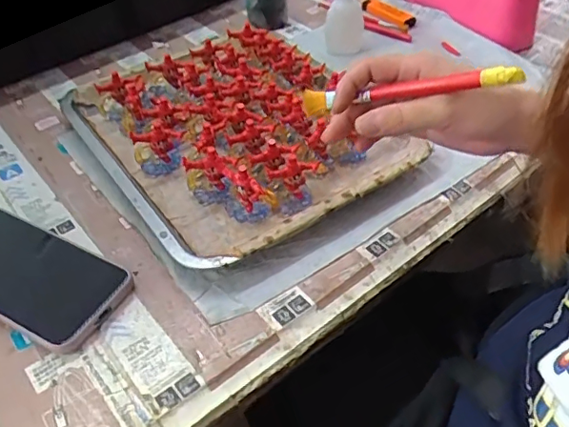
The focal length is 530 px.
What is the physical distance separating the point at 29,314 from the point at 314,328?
200 millimetres

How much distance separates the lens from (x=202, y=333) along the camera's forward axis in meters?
0.37

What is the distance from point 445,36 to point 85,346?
1.774 feet

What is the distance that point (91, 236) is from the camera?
0.43 meters

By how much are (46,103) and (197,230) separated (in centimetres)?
24.3

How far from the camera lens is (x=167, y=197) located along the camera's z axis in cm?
46.0

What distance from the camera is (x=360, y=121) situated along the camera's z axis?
0.33 meters

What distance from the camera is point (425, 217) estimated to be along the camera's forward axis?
44.6cm

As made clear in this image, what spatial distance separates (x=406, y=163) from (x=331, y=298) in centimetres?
14.5

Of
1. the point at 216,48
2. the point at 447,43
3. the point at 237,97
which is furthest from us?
the point at 447,43

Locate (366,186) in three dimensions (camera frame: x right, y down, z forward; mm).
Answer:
(68, -22, 439)

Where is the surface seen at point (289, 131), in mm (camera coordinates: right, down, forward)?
(4, -75, 480)

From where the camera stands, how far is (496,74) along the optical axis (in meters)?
0.30

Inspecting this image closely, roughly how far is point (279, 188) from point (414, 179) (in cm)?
12.6

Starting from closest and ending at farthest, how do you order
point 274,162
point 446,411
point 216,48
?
point 446,411 → point 274,162 → point 216,48

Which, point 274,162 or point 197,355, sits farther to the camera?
point 274,162

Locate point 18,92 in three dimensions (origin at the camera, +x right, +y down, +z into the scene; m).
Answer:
(-0.274, -0.124, 0.548)

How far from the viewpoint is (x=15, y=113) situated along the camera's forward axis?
54.4 cm

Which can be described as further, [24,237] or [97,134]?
[97,134]

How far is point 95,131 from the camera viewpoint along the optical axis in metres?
0.53

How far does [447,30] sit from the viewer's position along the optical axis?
2.170 ft

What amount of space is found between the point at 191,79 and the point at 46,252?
220 millimetres

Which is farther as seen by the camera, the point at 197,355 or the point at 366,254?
the point at 366,254
